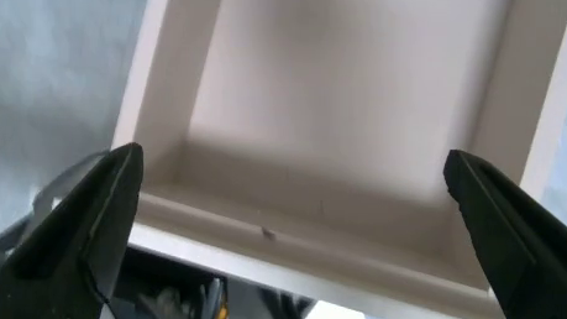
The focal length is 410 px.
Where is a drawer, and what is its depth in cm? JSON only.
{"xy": [345, 61], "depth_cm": 48.5}
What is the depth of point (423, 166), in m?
0.467
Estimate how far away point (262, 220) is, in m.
0.422
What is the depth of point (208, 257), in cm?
32.3
